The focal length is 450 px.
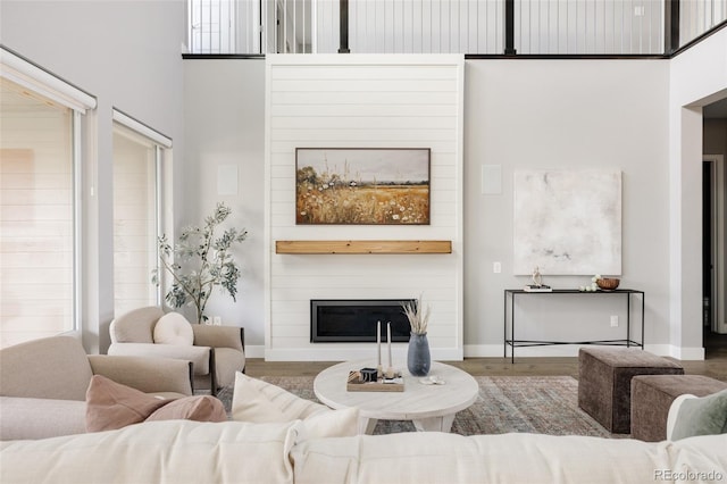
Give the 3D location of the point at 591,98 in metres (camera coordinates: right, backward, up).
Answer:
(2.49, -4.91, 1.57)

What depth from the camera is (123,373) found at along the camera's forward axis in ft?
8.13

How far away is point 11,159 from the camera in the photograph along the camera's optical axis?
255 cm

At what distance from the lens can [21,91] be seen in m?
2.59

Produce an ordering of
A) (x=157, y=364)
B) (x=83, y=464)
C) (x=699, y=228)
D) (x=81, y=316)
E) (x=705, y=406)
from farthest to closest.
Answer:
1. (x=699, y=228)
2. (x=81, y=316)
3. (x=157, y=364)
4. (x=705, y=406)
5. (x=83, y=464)

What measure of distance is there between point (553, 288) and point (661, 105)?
2329 millimetres

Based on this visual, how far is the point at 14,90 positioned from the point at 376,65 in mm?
3239

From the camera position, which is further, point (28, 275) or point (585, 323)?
point (585, 323)

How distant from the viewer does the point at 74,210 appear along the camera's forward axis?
3.14 meters

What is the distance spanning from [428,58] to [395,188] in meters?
1.41

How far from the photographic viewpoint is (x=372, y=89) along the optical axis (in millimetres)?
4797

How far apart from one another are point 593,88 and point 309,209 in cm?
336

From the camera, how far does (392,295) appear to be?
4828mm

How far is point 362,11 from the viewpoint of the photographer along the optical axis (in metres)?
5.43

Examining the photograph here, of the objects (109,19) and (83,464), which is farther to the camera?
(109,19)

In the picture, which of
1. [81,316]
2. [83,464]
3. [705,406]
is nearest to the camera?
[83,464]

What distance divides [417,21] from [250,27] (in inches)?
83.1

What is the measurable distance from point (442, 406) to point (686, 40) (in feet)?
17.4

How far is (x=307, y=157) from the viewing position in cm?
477

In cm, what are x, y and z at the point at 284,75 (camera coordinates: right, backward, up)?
(-84, -478, 177)

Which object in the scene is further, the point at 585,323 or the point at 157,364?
the point at 585,323

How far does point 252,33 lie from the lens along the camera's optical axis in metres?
5.73

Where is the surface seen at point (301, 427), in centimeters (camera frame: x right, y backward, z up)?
(-15, -107, -44)
